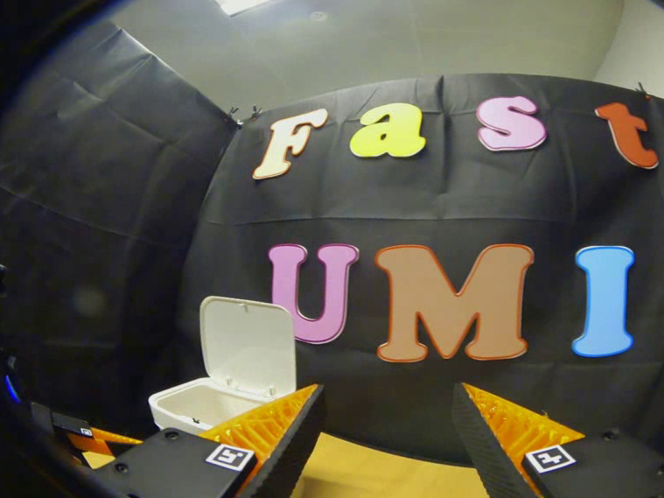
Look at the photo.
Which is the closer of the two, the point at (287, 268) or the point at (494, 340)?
the point at (494, 340)
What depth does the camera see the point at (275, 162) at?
1017 mm
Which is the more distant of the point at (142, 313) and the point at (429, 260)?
the point at (142, 313)
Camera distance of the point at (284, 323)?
427 mm
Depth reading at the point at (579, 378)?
362 mm
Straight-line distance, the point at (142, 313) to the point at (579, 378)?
1245 mm
